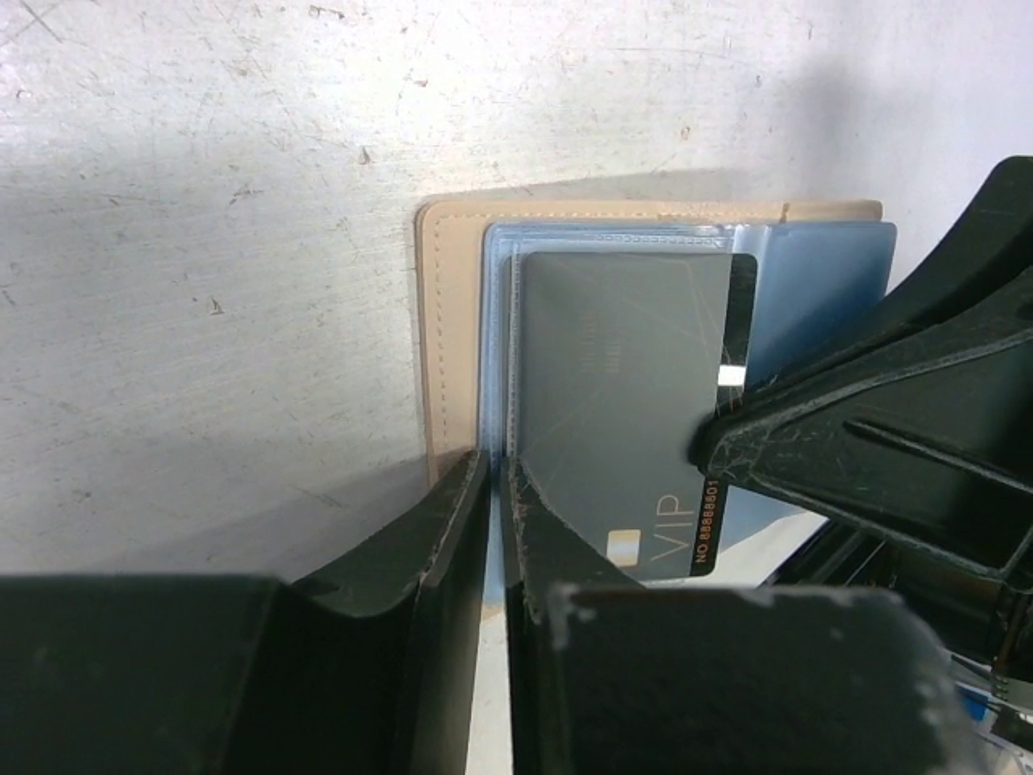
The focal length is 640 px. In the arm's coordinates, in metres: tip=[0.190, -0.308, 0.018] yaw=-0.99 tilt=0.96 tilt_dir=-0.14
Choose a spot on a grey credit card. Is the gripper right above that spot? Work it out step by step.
Grey credit card: at (630, 343)
Going straight down, the gripper lands at: (485, 465)
Gap right in the image ≈ 0.031 m
Gap up in the image ≈ 0.029 m
Image right, in the arm's axes = (cos(yaw), sin(yaw)) = (cos(-0.99), sin(-0.99)) = (0.549, -0.836)
Image up, in the arm's axes = (-sin(yaw), cos(yaw)) = (0.836, 0.549)
Move = gap right × image right + gap up × image up = 0.031 × (0.549, -0.836) + 0.029 × (0.836, 0.549) = (0.041, -0.010) m
Goal = tip + move = (0.190, -0.308) + (0.041, -0.010) = (0.231, -0.318) m
Distance to move = √(0.041² + (-0.010)²) = 0.042 m
Lined up (within 0.02 m)? 0.042 ≥ 0.02, so no
